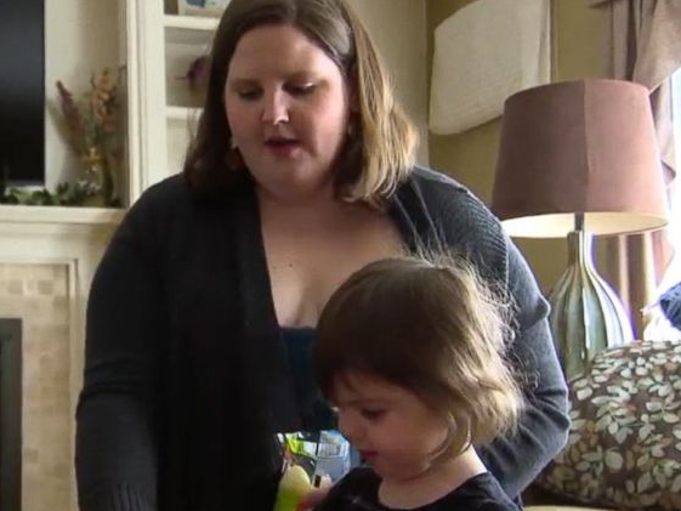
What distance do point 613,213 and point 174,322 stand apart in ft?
4.38

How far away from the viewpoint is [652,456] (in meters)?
1.72

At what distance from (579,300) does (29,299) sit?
1541 mm

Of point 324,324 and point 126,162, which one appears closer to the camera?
point 324,324

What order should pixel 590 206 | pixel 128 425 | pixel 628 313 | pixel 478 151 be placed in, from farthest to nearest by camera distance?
1. pixel 478 151
2. pixel 628 313
3. pixel 590 206
4. pixel 128 425

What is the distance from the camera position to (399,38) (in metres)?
3.55

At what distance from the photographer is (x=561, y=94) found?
2141 millimetres

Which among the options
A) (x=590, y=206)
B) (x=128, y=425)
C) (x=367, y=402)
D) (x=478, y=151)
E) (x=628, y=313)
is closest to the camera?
(x=367, y=402)

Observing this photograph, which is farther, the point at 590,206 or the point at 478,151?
the point at 478,151

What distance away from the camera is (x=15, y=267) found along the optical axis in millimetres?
2924

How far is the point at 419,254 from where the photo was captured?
3.28 ft

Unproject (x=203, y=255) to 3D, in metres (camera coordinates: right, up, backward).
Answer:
(-0.13, 0.00, -1.02)

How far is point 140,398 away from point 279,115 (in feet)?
0.94

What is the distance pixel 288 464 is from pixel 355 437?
0.18 meters

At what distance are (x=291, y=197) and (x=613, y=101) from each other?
4.14 feet

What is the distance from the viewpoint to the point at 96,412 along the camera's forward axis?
934 mm

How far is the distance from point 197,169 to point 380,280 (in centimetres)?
33

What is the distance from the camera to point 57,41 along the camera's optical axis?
10.3 ft

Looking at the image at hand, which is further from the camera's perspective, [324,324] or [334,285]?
[334,285]

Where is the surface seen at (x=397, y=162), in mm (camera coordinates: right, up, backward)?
(54, 90, -1039)

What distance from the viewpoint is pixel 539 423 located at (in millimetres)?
990

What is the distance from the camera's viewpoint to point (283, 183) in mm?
1013

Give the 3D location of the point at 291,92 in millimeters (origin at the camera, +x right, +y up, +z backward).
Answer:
(-44, 145, -959)
